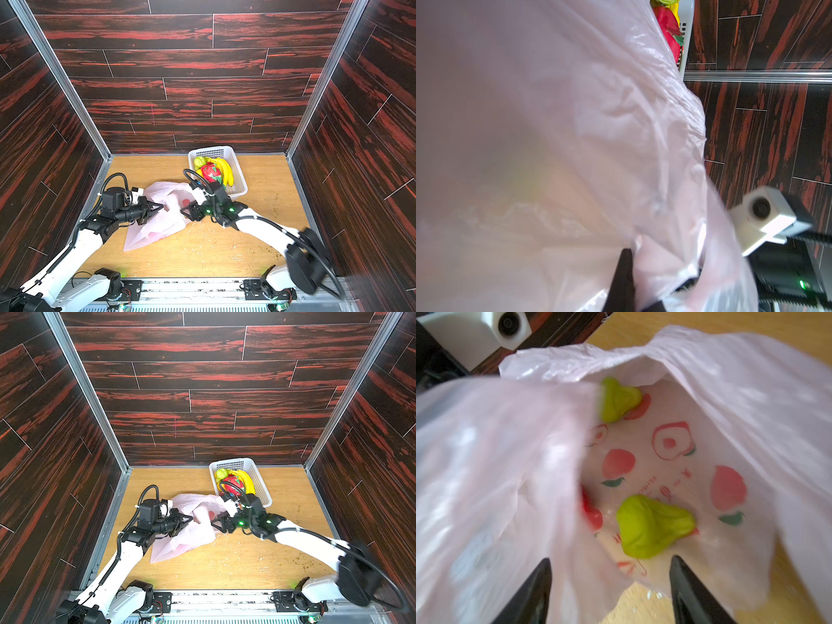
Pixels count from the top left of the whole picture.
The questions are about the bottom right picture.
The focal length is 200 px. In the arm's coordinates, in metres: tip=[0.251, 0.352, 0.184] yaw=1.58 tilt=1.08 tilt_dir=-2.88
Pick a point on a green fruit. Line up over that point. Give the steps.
Green fruit: pixel (654, 527)
Where the gripper would land: (671, 577)
Offset right in the picture: about -0.005 m
Offset up in the picture: about 0.045 m
Picture right, in the arm's axes = (cos(yaw), sin(yaw)) = (cos(1.58), sin(1.58)) = (-0.009, 1.000)
Picture up, in the arm's axes = (-sin(yaw), cos(yaw)) = (-1.000, -0.009)
Move = offset right * picture right + offset up * picture up = -0.005 * (-0.009, 1.000) + 0.045 * (-1.000, -0.009) = (-0.045, -0.005) m
Goal = tip + move = (0.251, 0.352) + (-0.045, -0.005) = (0.206, 0.347) m
Distance to move = sqrt((-0.045)^2 + (-0.005)^2) = 0.045 m
Lined up before moving (within 0.02 m)? 0.045 >= 0.02, so no
